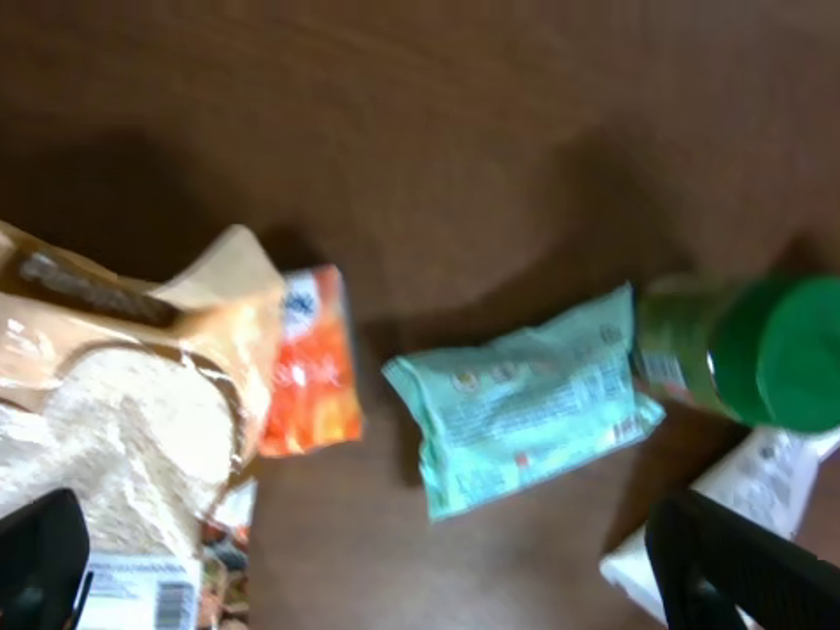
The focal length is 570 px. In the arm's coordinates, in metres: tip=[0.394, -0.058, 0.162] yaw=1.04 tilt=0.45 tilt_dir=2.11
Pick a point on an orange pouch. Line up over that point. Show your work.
Orange pouch: pixel (317, 410)
Going straight down, the gripper lands at: (287, 375)
Offset right in the picture ≈ 0.013 m
Offset up in the picture ≈ -0.016 m
Picture right, in the arm's axes = (cos(yaw), sin(yaw)) = (cos(1.04), sin(1.04)) = (0.506, 0.862)
Picture up, in the arm's axes = (-sin(yaw), cos(yaw)) = (-0.862, 0.506)
Move = offset right · picture right + offset up · picture up = 0.013 · (0.506, 0.862) + (-0.016) · (-0.862, 0.506) = (0.020, 0.003) m
New position = tip + move = (0.394, -0.058) + (0.020, 0.003) = (0.414, -0.055) m
Length of the move = √(0.020² + 0.003²) = 0.02022 m
Lined up before the move (within 0.02 m)? 0.02022 ≥ 0.02, so no
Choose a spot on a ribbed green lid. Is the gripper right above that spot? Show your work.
Ribbed green lid: pixel (798, 343)
Going straight down, the gripper lands at: (287, 375)
Offset right in the picture ≈ 0.200 m
Offset up in the picture ≈ 0.017 m
Picture right, in the arm's axes = (cos(yaw), sin(yaw)) = (cos(1.04), sin(1.04)) = (0.506, 0.862)
Picture up, in the arm's axes = (-sin(yaw), cos(yaw)) = (-0.862, 0.506)
Move = offset right · picture right + offset up · picture up = 0.200 · (0.506, 0.862) + 0.017 · (-0.862, 0.506) = (0.087, 0.181) m
New position = tip + move = (0.394, -0.058) + (0.087, 0.181) = (0.481, 0.123) m
Length of the move = √(0.087² + 0.181²) = 0.201 m
Lined up (within 0.02 m)? 0.201 ≥ 0.02, so no
